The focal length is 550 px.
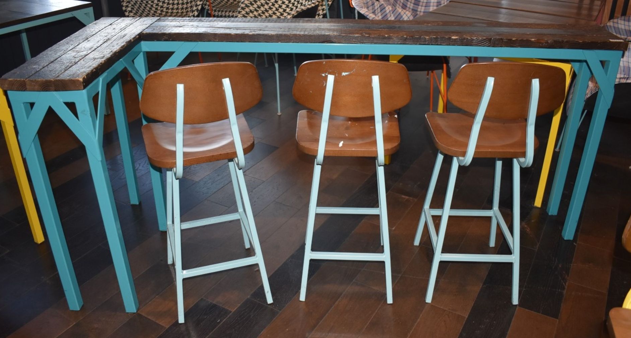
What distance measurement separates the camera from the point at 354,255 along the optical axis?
2.10 m

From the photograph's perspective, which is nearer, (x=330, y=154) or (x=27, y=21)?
(x=330, y=154)

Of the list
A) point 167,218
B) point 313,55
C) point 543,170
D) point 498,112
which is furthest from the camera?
point 313,55

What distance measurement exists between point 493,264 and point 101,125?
1676 millimetres

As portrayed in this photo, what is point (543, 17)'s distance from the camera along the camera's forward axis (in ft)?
9.43

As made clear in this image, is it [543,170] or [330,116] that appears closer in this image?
[330,116]

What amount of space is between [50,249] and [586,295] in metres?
2.29

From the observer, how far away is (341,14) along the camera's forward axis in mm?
5222

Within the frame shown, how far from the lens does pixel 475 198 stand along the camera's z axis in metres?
2.86

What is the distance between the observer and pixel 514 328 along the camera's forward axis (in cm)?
203

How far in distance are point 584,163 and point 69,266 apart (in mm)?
2114

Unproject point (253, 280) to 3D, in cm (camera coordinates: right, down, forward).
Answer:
(-26, 46, 227)

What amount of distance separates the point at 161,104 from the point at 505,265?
1566 millimetres

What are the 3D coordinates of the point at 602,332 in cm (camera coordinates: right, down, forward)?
(106, 60, 202)

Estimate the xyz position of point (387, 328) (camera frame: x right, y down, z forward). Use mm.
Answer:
(267, 590, 2029)

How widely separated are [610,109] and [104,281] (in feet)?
8.49

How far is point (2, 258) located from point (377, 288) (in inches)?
63.8

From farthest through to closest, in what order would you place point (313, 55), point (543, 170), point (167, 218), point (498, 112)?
point (313, 55), point (543, 170), point (167, 218), point (498, 112)

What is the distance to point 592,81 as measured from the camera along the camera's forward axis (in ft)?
9.84

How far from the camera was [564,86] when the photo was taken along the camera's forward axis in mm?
1900

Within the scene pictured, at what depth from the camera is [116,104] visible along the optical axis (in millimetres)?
2409

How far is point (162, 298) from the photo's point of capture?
2170mm

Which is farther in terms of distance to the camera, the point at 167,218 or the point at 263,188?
the point at 263,188
